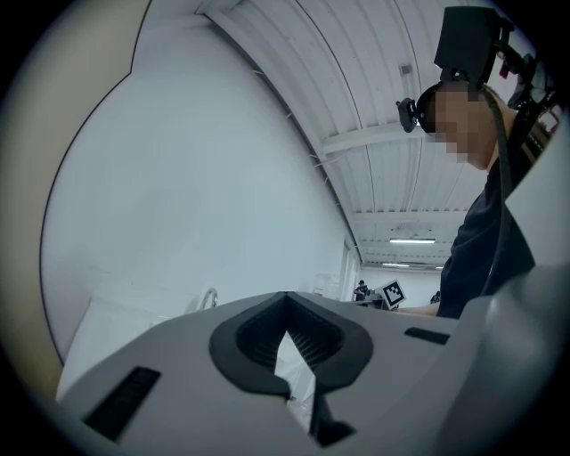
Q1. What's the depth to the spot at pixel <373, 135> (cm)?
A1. 116.5 centimeters

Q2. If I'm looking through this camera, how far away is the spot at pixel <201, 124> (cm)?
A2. 60.6 centimeters

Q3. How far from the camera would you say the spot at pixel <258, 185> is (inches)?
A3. 39.4 inches

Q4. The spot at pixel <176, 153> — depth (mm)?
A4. 526 millimeters

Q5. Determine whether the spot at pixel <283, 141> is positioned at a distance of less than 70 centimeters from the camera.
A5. no

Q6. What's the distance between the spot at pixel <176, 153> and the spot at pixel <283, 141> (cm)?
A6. 105.2 centimeters

